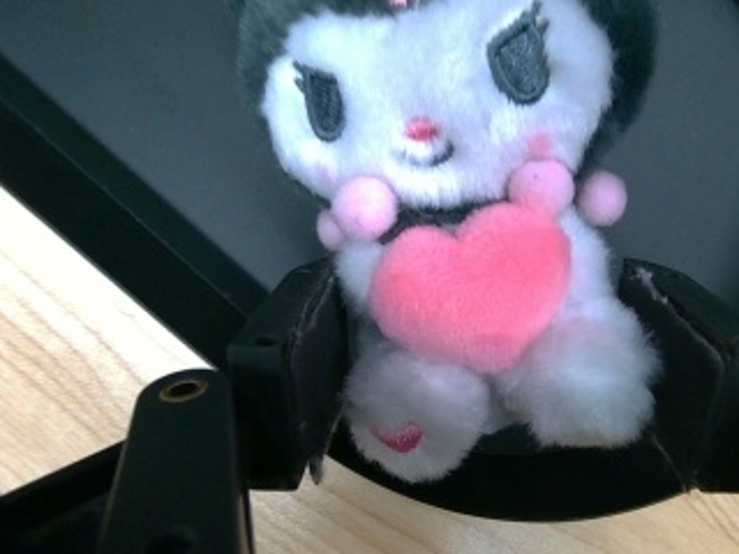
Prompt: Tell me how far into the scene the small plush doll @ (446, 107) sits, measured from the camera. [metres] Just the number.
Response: 0.08

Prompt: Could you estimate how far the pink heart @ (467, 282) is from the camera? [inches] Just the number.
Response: 3

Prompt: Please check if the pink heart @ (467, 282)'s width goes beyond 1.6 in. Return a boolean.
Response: False

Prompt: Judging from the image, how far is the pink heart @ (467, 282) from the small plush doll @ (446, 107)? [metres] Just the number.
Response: 0.03

